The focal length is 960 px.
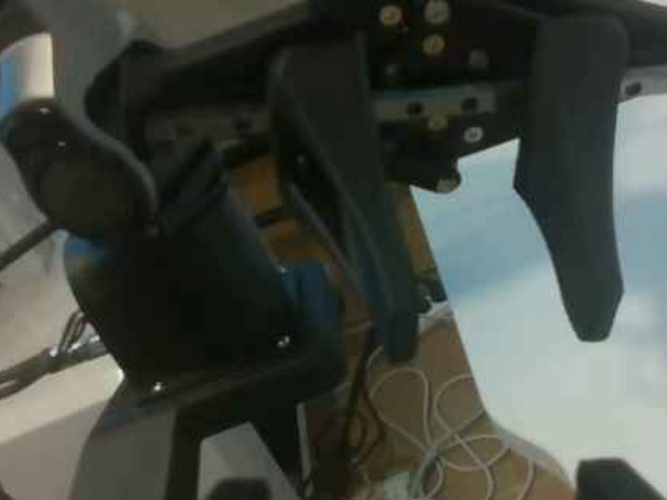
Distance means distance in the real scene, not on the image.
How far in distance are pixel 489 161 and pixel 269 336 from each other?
0.714ft

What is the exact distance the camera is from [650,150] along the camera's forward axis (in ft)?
1.852

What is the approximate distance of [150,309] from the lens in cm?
46.8

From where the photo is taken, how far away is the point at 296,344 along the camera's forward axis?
47.9 cm

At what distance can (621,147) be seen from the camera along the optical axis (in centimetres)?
57.9

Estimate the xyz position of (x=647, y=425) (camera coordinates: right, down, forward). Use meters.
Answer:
(0.133, 0.075, 0.401)

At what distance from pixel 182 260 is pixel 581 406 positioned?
0.635 feet

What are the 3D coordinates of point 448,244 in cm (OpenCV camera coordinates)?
(6.8, -0.3, 56.4)

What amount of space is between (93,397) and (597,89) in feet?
2.505

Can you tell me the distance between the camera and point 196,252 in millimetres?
447

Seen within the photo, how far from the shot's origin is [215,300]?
1.530 ft

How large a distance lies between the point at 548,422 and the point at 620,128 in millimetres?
248

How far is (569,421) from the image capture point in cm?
41.9

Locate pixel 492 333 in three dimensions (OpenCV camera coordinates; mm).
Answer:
(81, 43, 484)

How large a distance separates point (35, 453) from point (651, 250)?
66.5 cm

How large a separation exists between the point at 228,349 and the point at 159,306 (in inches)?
1.69

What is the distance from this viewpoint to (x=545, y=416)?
0.426 meters

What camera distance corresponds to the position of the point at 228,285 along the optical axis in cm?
46.4
